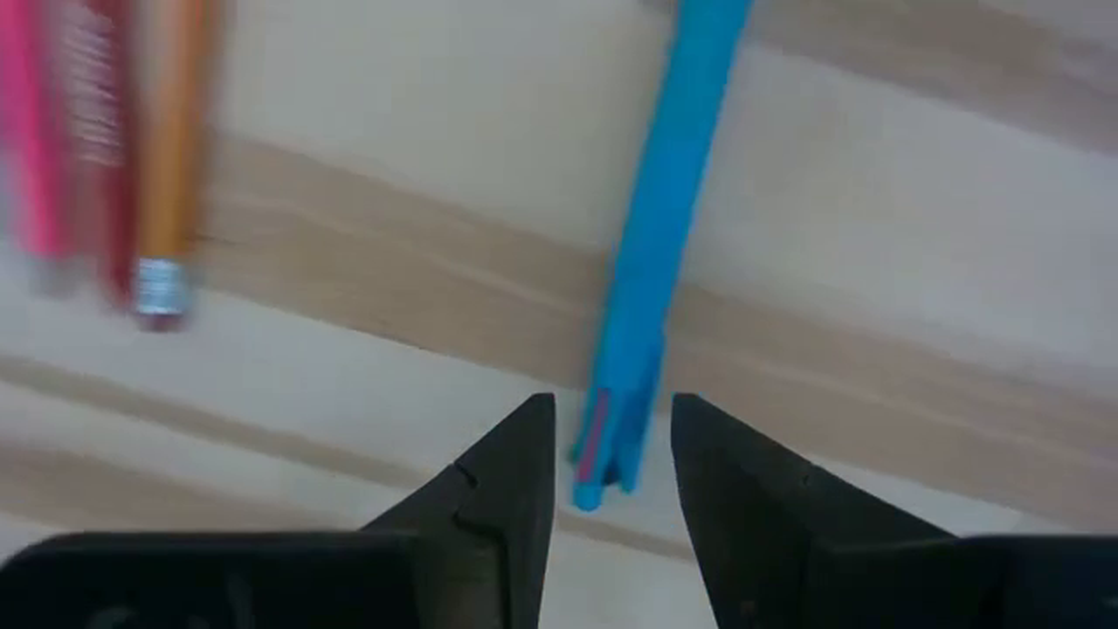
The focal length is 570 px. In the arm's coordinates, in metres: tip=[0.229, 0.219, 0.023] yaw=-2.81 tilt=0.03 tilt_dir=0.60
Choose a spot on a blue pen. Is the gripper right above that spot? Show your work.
Blue pen: pixel (647, 262)
Spot straight below the gripper: (609, 355)
Gap right in the picture ≈ 0.007 m
Gap up in the picture ≈ 0.022 m
Picture right, in the arm's axes = (cos(yaw), sin(yaw)) = (cos(-2.81), sin(-2.81)) = (-0.946, -0.326)
Picture up, in the arm's axes = (-sin(yaw), cos(yaw)) = (0.326, -0.946)
Move = gap right * picture right + gap up * picture up = 0.007 * (-0.946, -0.326) + 0.022 * (0.326, -0.946) = (0.001, -0.023) m
New position = tip + move = (0.229, 0.219) + (0.001, -0.023) = (0.230, 0.196) m
Length of the move = sqrt(0.001^2 + (-0.023)^2) = 0.023 m
Lined up (within 0.02 m)? 0.023 >= 0.02, so no
